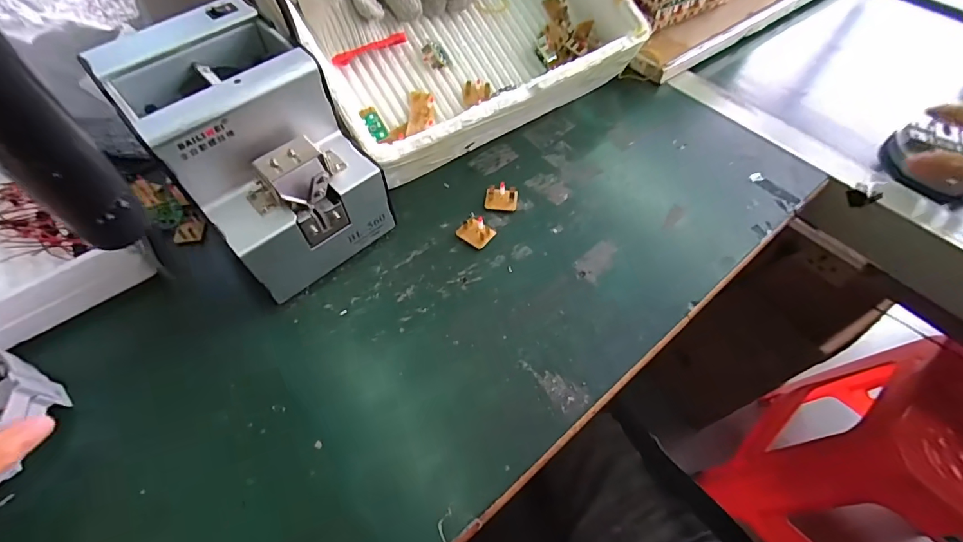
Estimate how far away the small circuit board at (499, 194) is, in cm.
42.6
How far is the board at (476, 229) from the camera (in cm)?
40.6
